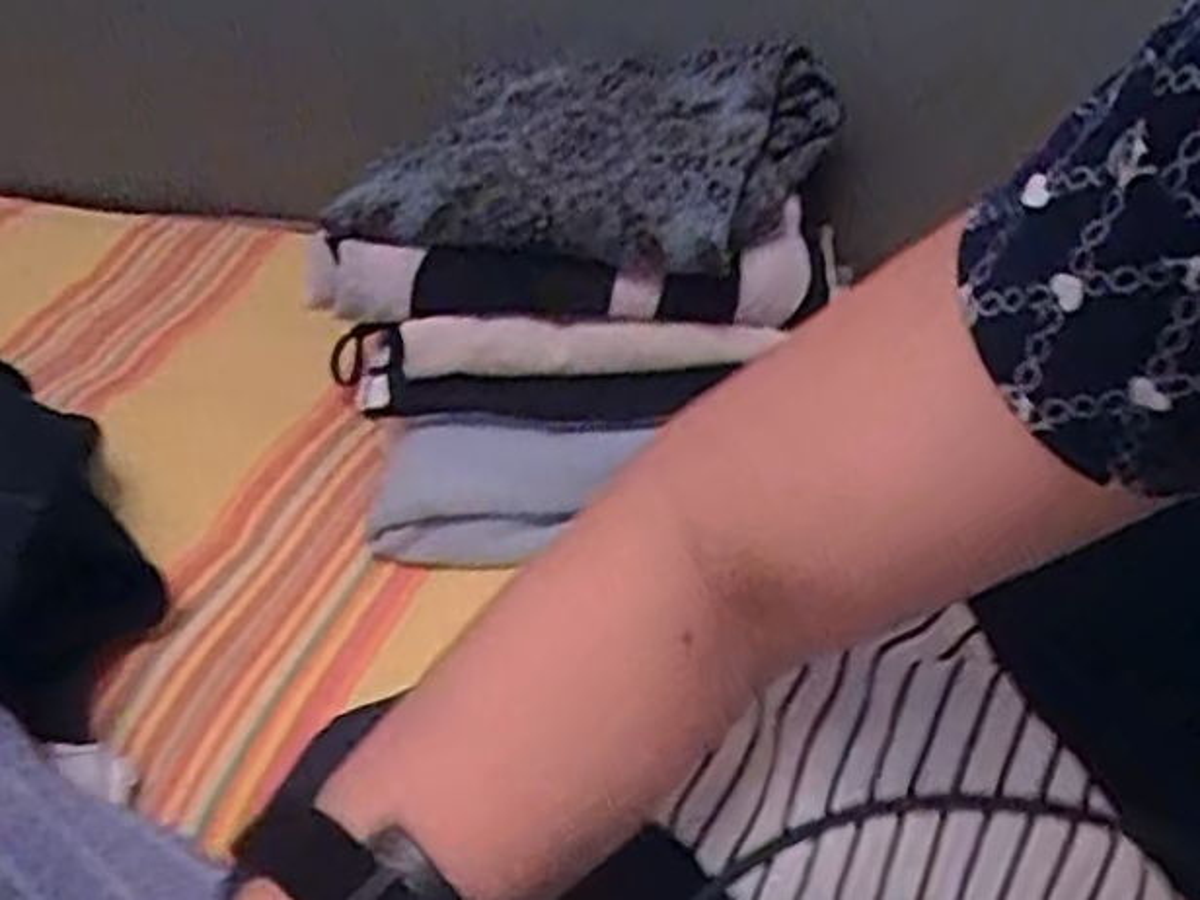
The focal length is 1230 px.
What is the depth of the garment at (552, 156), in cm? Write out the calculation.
Edges: (336, 197), (832, 146)
Actual size ≈ 26.1 cm
Apparent size = √((832 − 336)² + (197 − 146)²) = 499 px
Depth = focal length × actual size ÷ apparent size = 1230 × 26.1 ÷ 499 = 64.3 cm
